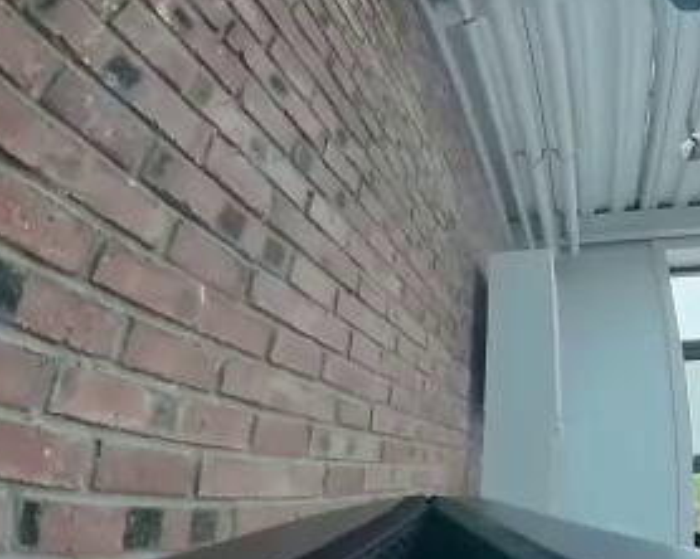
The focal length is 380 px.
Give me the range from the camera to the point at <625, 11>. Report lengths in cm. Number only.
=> 123.3
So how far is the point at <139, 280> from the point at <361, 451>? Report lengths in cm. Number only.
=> 48.6
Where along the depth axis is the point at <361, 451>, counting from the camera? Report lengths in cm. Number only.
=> 66.2
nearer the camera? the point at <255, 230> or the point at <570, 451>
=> point at <255, 230>
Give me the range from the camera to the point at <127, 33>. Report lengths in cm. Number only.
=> 35.3
